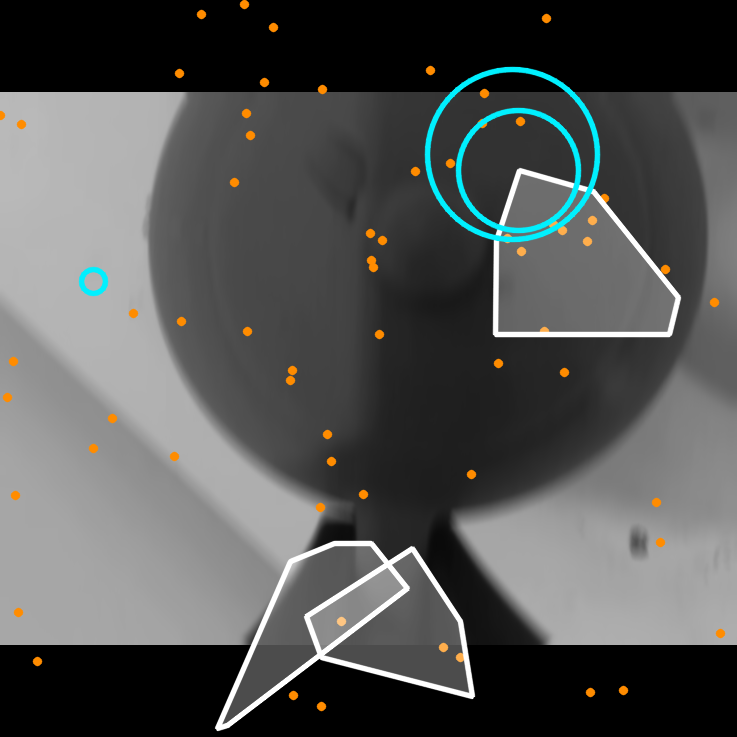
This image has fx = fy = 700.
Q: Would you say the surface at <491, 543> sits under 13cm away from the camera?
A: no
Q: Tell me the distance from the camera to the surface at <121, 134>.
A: around 26.1cm
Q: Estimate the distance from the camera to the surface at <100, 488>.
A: around 38.9cm
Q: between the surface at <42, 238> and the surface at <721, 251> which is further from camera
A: the surface at <42, 238>
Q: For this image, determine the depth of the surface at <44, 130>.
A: around 28.1cm
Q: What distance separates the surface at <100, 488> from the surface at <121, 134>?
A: around 20.8cm
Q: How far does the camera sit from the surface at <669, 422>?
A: around 21.0cm
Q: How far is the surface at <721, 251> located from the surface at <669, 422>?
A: around 6.0cm
